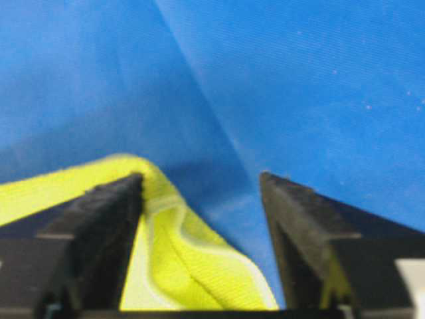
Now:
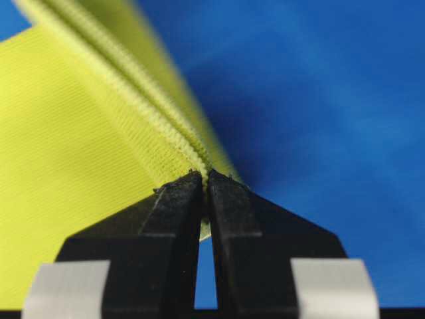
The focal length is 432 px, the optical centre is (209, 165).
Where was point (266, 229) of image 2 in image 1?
on the gripper
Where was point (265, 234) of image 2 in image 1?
on the gripper
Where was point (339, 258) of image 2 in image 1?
on the gripper
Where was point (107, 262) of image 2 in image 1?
on the gripper
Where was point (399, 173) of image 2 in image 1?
out of view
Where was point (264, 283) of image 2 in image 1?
on the gripper
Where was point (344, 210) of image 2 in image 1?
out of view
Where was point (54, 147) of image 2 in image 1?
out of view
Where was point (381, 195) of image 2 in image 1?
out of view
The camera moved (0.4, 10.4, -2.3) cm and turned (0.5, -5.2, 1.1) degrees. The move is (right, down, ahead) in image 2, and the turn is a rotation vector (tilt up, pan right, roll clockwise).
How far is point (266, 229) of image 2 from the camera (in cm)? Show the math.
Same point in image 1: it moves with the camera, so can't triangulate
Depth by eye ≈ 9.2 cm
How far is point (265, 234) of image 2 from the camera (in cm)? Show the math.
Same point in image 1: it moves with the camera, so can't triangulate
Depth by eye ≈ 8.9 cm
